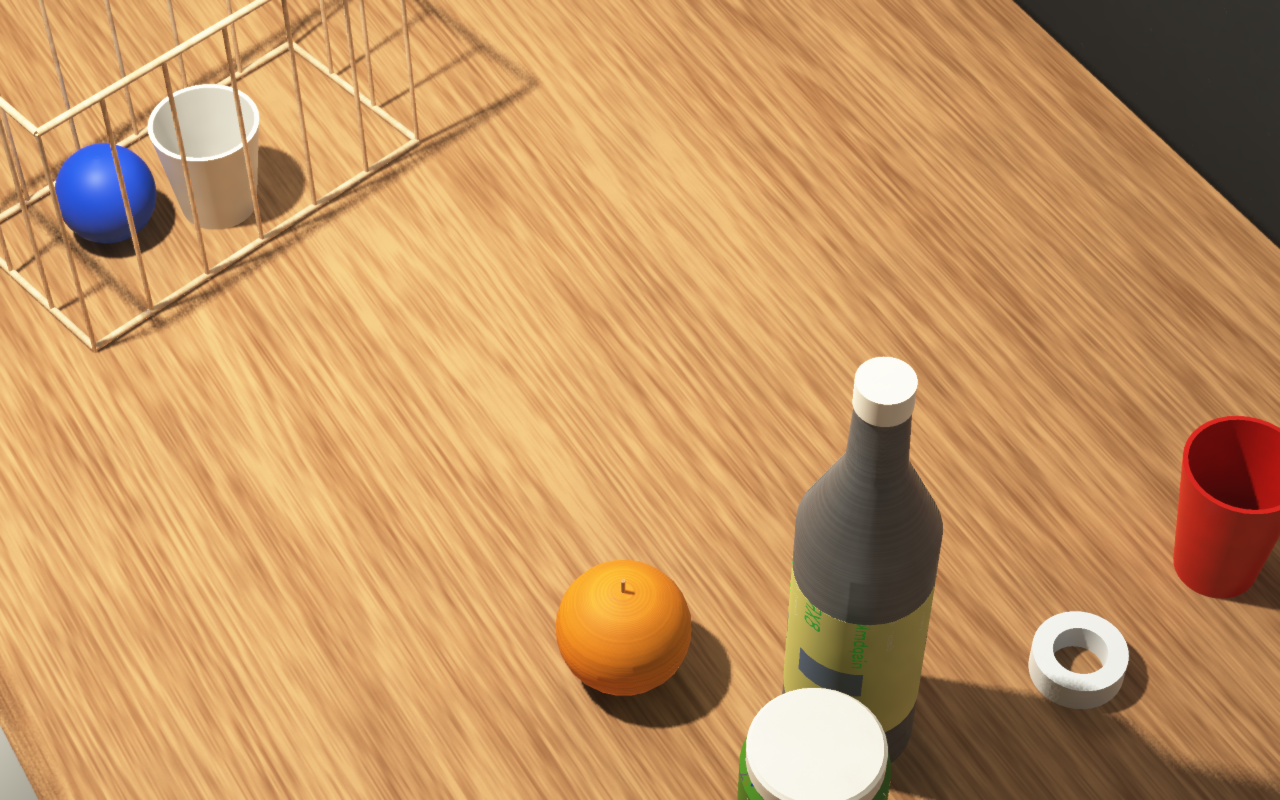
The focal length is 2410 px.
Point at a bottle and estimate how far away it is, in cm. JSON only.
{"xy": [867, 561], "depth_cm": 121.2}
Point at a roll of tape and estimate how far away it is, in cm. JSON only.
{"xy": [1070, 682], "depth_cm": 137.8}
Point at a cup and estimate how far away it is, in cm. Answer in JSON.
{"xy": [1215, 529], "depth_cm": 138.0}
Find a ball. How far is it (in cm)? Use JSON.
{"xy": [101, 195], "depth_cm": 157.8}
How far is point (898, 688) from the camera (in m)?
1.30
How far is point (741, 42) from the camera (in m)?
1.75
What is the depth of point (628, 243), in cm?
162.6
